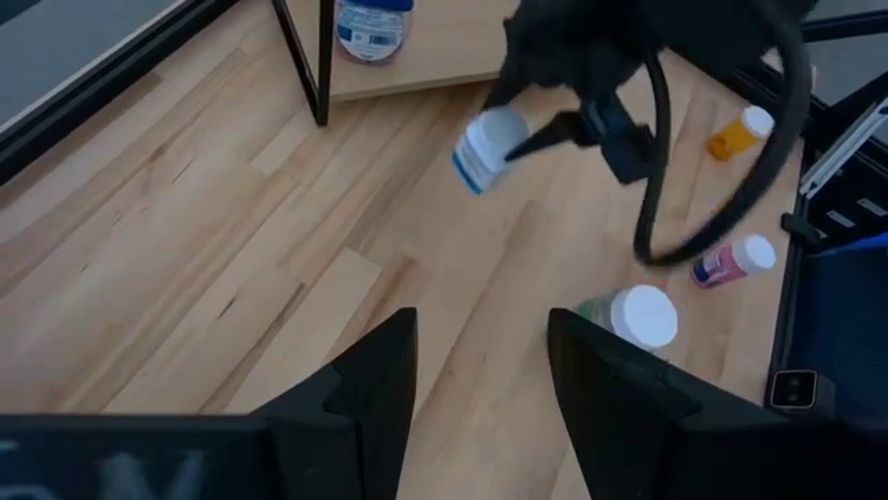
length of the bottle - 2.9 inches
the bottle grasp width - 1.7 inches
the bottle camera range - 13.9 inches
